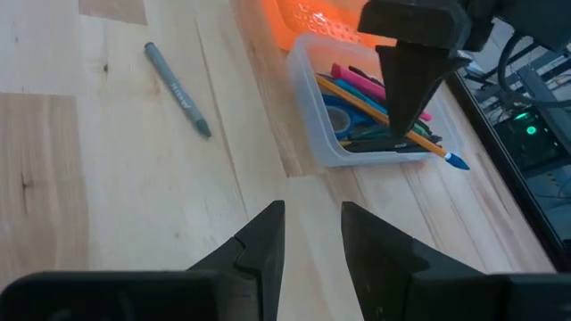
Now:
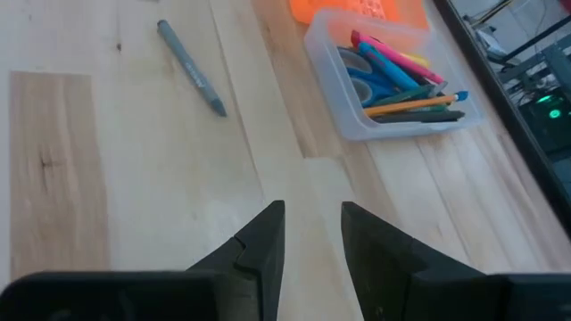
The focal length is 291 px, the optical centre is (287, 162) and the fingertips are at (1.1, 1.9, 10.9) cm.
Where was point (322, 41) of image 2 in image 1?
[301, 67]
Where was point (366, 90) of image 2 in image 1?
[344, 118]
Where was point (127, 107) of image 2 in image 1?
[112, 127]
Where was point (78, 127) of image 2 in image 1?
[61, 148]
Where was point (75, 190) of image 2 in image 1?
[56, 211]
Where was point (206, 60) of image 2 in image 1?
[192, 80]
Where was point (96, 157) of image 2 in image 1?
[80, 176]
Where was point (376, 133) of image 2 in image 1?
[350, 161]
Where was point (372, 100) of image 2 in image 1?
[350, 128]
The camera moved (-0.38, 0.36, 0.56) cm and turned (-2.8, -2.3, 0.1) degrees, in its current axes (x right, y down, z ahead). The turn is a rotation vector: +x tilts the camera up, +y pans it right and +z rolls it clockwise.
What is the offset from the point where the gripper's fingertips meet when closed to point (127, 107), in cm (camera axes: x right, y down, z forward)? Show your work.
Match in image 1: (112, 127)
Lens distortion: small
With the camera's turn undone = (112, 127) rotated by (2.8, 2.3, -0.1) degrees = (126, 114)
Shift in y = 114 − 107 = 7 px, too small to triangulate
Estimated depth ≈ 18.5 cm
Right of the camera = (x − centre x) × depth ÷ focal length = (127 − 287) × 18.5 ÷ 291 = -10.2 cm
Down from the camera = (y − centre y) × depth ÷ focal length = (107 − 162) × 18.5 ÷ 291 = -3.5 cm
Offset = (right, down, depth) − fingertips = (-10.2, -3.5, 18.5) − (1.1, 1.9, 10.9) = (-11.3, -5.4, 7.6) cm
If I closed now, would that point be between the fingertips? no
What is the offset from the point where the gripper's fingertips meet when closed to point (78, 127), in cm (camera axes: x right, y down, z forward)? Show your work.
Match in image 1: (61, 148)
Lens distortion: small
With the camera's turn undone = (61, 148) rotated by (2.8, 2.3, -0.1) degrees = (78, 135)
Shift in y = 135 − 127 = 8 px, too small to triangulate
Estimated depth ≈ 16.6 cm
Right of the camera ≈ -12.1 cm
Down from the camera ≈ -2.0 cm
Offset = (right, down, depth) − fingertips = (-12.1, -2.0, 16.6) − (1.1, 1.9, 10.9) = (-13.2, -3.9, 5.7) cm
If I closed now, would that point be between the fingertips? no
